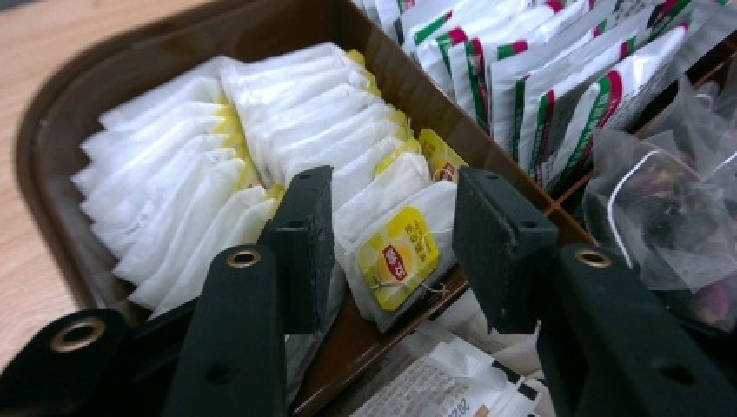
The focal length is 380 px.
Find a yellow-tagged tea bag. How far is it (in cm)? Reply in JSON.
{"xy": [397, 256], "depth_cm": 12.8}
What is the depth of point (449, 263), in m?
0.134
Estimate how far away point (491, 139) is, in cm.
13.5
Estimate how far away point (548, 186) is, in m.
0.153
